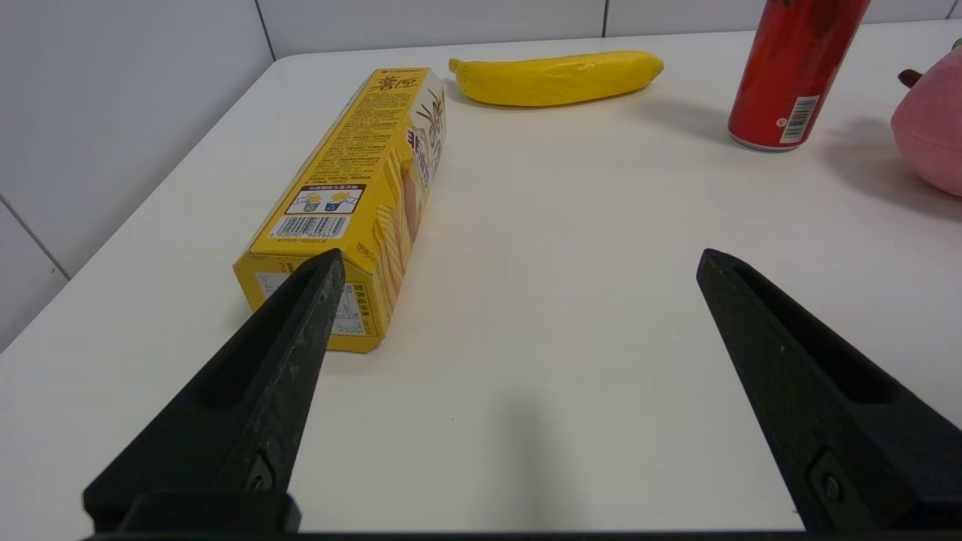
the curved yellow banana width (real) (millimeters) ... 40
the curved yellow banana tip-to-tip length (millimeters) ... 182
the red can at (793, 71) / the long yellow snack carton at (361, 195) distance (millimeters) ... 296
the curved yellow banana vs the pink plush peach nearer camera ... pink plush peach
